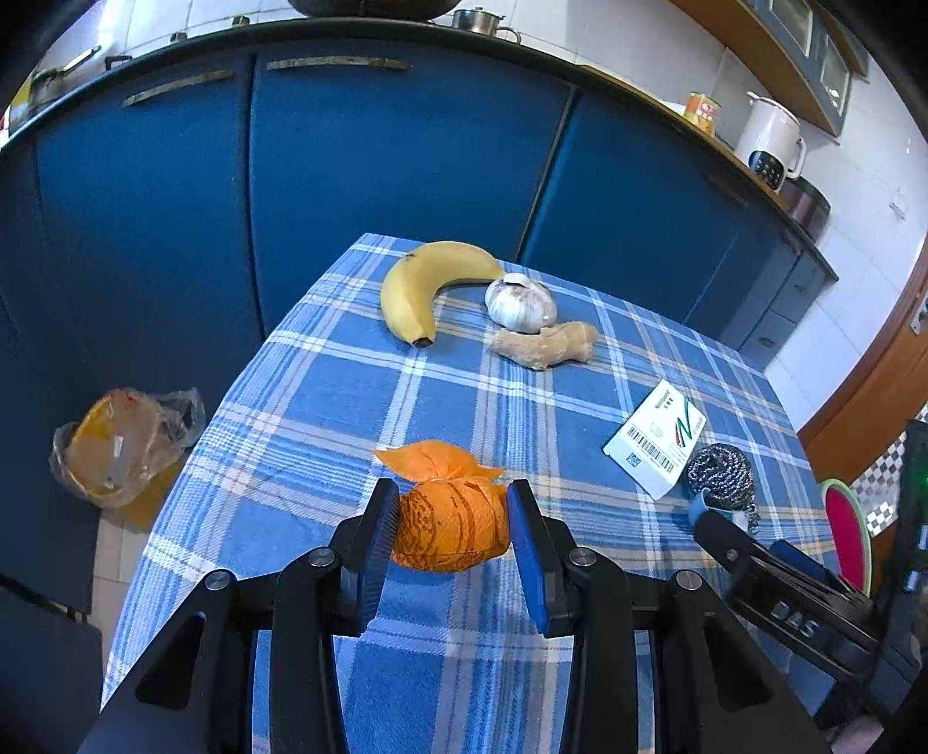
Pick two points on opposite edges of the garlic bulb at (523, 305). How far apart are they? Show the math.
Actual size ≈ 5.6 cm
Opposite edges: (488, 288), (554, 321)
Apparent size = sqrt((554 - 488)^2 + (321 - 288)^2) = 74 px
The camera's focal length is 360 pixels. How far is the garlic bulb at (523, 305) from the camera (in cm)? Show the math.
Depth = focal length * actual size / apparent size = 360 * 5.6 / 74 = 27.2 cm
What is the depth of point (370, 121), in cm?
30.7
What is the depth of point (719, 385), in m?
0.30
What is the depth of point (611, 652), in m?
0.05
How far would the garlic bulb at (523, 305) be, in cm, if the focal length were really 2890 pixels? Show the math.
Depth = focal length * actual size / apparent size = 2890 * 5.6 / 74 = 218.7 cm
